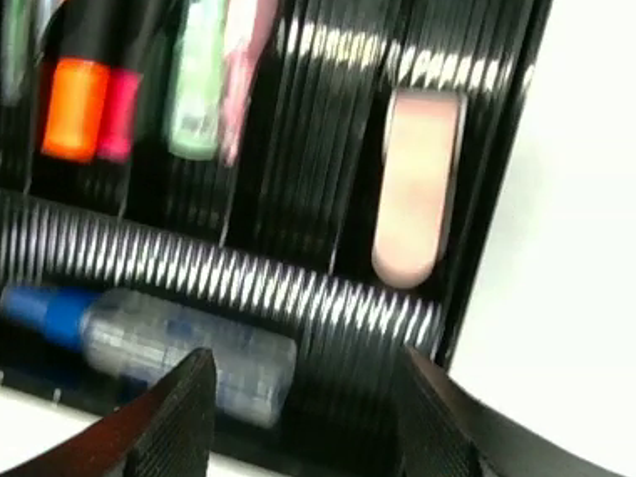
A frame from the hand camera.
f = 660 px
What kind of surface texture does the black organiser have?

Ribbed, with parallel ridges

Estimate the camera's range to the eraser near (415, 184). I need it in centimeters. Format: JSON

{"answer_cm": 22.4}

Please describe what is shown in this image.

A blurry close-up shows a black ribbed tray on a white surface holding several stationery-like items, with two dark gripper fingers at the bottom edge.

What is the depth value of the point at (328, 213)? I need it in centimeters. Format: JSON

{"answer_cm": 26.6}

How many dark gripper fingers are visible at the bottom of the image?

Two

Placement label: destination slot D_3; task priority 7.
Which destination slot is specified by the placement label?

D_3

